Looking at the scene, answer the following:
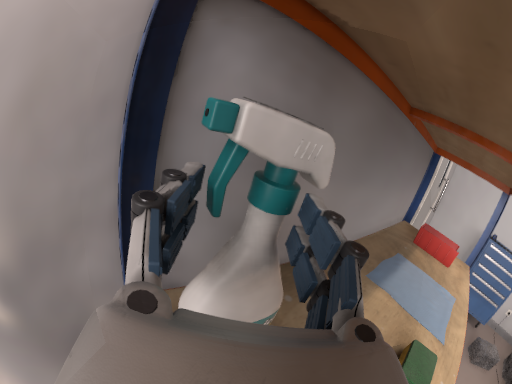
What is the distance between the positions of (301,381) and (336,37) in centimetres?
33.7

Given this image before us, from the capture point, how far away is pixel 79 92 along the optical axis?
0.438 ft

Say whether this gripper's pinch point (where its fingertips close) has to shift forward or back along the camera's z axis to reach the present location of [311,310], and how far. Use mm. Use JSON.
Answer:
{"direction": "back", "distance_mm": 39}

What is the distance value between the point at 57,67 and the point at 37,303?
0.989ft

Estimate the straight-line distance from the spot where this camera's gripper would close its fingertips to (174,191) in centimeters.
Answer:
5.8

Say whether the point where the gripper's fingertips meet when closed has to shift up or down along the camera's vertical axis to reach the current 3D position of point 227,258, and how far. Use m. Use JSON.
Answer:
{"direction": "down", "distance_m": 0.031}

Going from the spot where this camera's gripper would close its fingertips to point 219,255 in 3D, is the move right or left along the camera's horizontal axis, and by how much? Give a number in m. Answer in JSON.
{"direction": "left", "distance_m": 0.023}

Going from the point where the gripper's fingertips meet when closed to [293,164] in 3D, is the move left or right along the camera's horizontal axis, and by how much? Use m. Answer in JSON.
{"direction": "right", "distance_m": 0.028}

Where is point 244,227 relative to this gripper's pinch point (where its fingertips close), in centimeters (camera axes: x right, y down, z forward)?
(-0.3, 0.7, 1.0)

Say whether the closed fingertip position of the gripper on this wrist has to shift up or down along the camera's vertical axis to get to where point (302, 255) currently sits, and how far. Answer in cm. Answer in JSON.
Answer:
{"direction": "down", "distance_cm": 2.3}

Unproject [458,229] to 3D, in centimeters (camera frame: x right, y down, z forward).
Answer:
(266.4, 49.3, 204.0)

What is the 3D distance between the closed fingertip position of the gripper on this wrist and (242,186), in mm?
139

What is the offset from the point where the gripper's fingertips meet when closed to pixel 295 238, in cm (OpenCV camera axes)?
(3.4, 1.5, 0.7)

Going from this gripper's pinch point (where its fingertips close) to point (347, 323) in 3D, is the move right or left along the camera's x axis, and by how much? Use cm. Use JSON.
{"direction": "right", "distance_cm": 3.3}

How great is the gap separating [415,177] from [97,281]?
105.2 centimetres

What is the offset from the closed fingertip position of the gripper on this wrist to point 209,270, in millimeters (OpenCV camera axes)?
(-31, 43, 16)

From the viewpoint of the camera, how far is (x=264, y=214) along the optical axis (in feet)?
0.47

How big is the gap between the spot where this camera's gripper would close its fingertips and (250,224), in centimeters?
0.6

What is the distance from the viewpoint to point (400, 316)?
34.2 centimetres

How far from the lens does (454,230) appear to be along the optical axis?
2.09m
